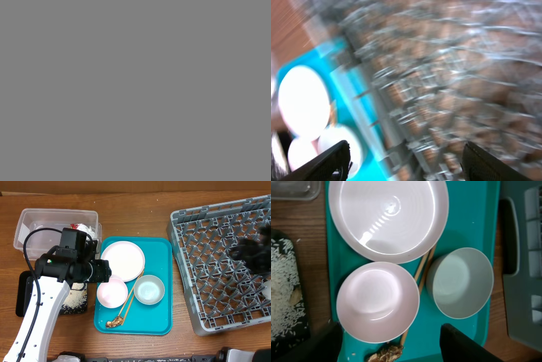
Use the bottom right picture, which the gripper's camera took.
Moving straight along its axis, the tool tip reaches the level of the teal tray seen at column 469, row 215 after 25.0 centimetres.
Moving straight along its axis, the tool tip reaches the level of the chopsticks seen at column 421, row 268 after 18.8 centimetres.
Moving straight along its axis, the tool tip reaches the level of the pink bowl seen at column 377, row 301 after 15.3 centimetres.
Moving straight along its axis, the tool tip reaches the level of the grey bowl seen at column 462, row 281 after 20.7 centimetres.
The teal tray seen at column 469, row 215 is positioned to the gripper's right.
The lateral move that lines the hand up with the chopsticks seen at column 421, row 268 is 5.2 centimetres to the right.
